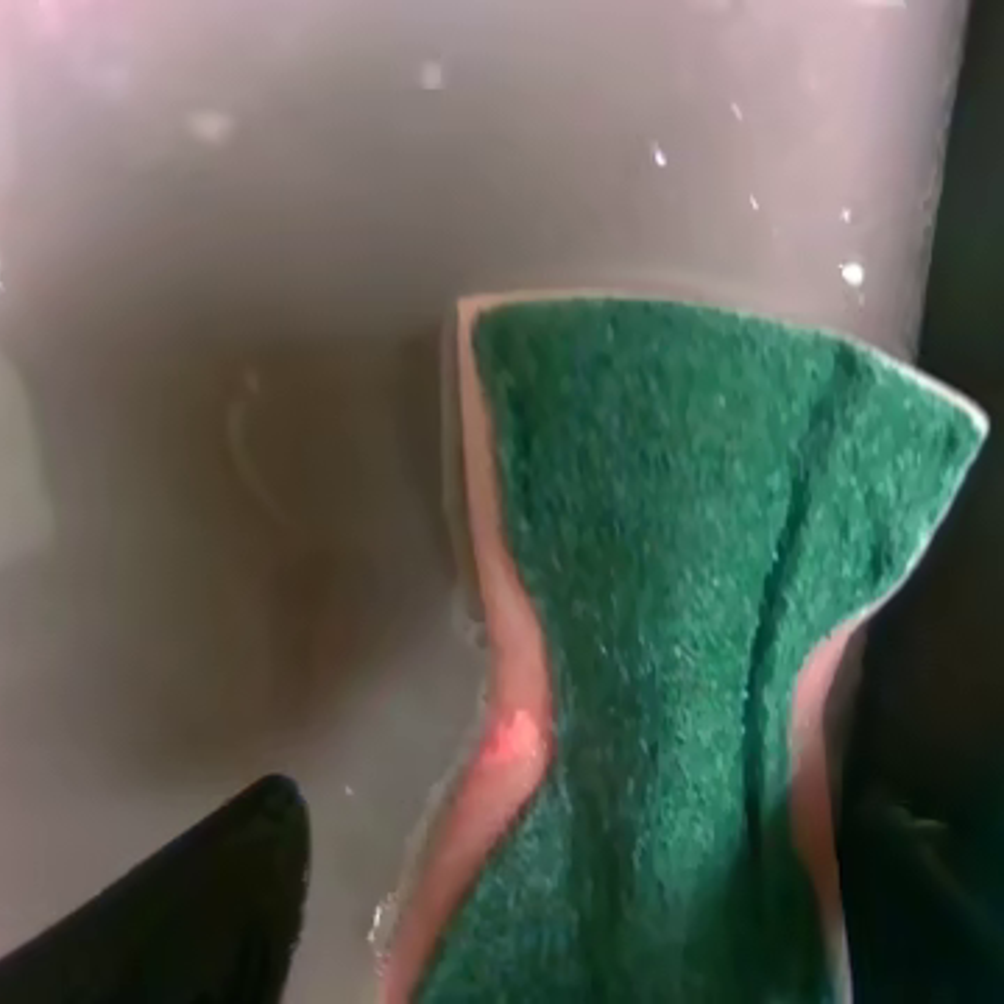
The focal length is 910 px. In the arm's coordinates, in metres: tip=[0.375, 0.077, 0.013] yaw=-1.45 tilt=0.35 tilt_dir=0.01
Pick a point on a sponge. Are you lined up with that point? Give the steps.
Sponge: at (715, 461)
Where the gripper would land: (569, 825)
Error right in the picture ≈ 0.011 m
Error up in the picture ≈ 0.040 m
Picture right, in the arm's axes = (cos(yaw), sin(yaw)) = (cos(-1.45), sin(-1.45)) = (0.121, -0.993)
Picture up, in the arm's axes = (-sin(yaw), cos(yaw)) = (0.993, 0.121)
Move = error right × picture right + error up × picture up = 0.011 × (0.121, -0.993) + 0.040 × (0.993, 0.121) = (0.041, -0.006) m
New position = tip + move = (0.375, 0.077) + (0.041, -0.006) = (0.416, 0.071) m
Distance to move = √(0.041² + (-0.006)²) = 0.041 m
Lined up (within 0.02 m)? 0.041 ≥ 0.02, so no
